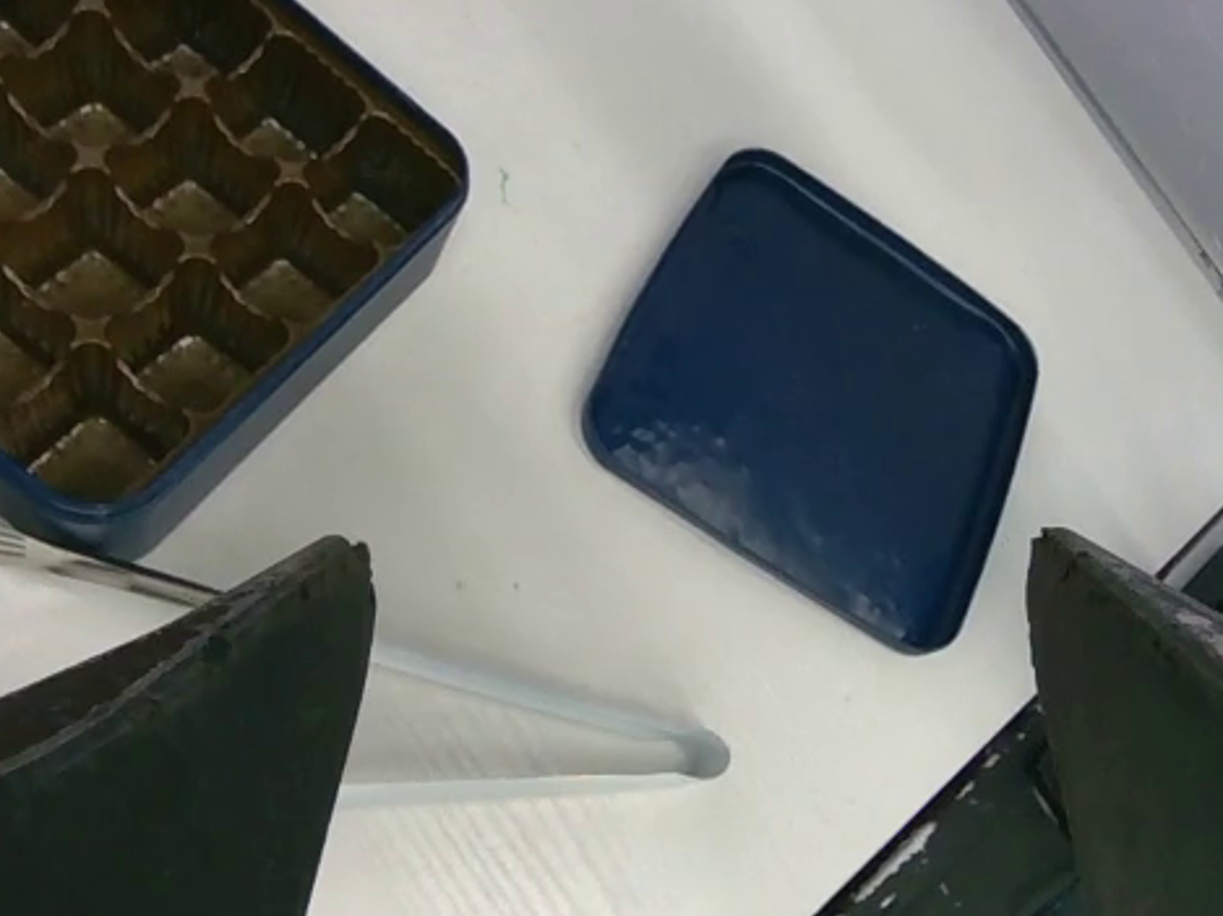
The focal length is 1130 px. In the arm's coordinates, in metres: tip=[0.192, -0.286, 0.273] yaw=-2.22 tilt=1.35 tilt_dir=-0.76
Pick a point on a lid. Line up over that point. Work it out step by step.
Lid: pixel (812, 387)
Going straight down, the gripper lands at: (357, 792)
Error right in the image ≈ 0.174 m
Error up in the image ≈ 0.180 m
Image right, in the arm's axes = (cos(yaw), sin(yaw)) = (cos(-2.22), sin(-2.22)) = (-0.605, -0.797)
Image up, in the arm's axes = (-sin(yaw), cos(yaw)) = (0.797, -0.605)
Move = error right × image right + error up × image up = 0.174 × (-0.605, -0.797) + 0.180 × (0.797, -0.605) = (0.038, -0.248) m
Target = tip + move = (0.192, -0.286) + (0.038, -0.248) = (0.230, -0.534) m
Distance to move = √(0.038² + (-0.248)²) = 0.251 m
Lined up to begin with (within 0.02 m)? 0.251 ≥ 0.02, so no
